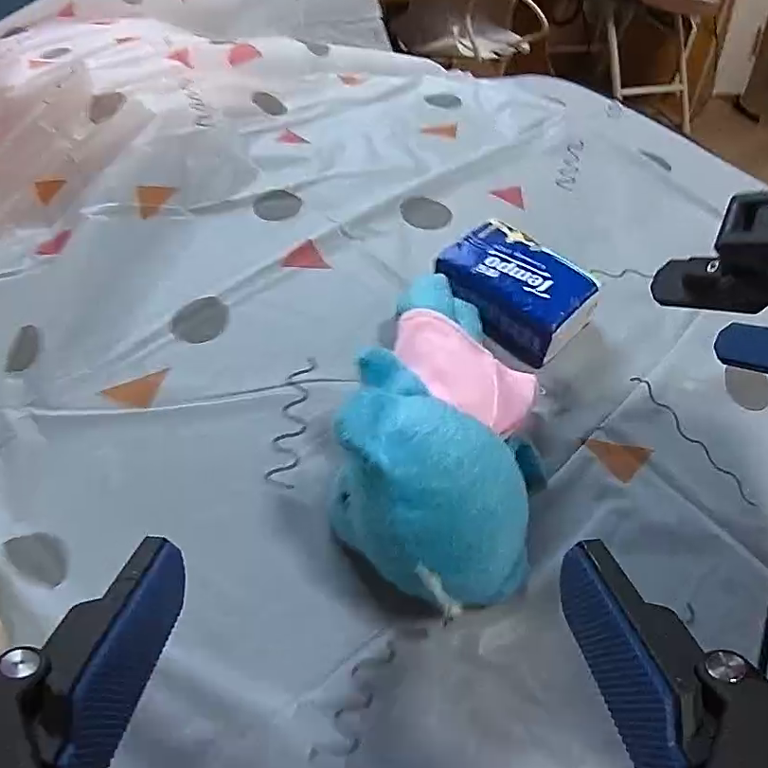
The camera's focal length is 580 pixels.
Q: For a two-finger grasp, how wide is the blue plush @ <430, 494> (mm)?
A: about 76 millimetres
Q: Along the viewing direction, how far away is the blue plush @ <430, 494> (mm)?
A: about 166 millimetres
